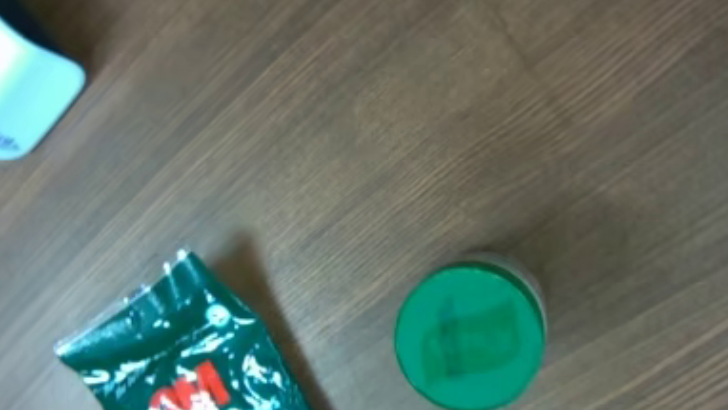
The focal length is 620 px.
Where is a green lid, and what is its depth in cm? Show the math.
Pixel: (471, 319)
Edge pixels: (395, 337), (544, 337)
Size in the image = 544 − 395 = 149 px
Physical size ≈ 6.5 cm
Distance = focal length × physical size / size in the image = 620 × 6.5 / 149 = 27.0 cm
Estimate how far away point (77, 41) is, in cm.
41.2
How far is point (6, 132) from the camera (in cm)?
39.7
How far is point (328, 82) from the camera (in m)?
0.367
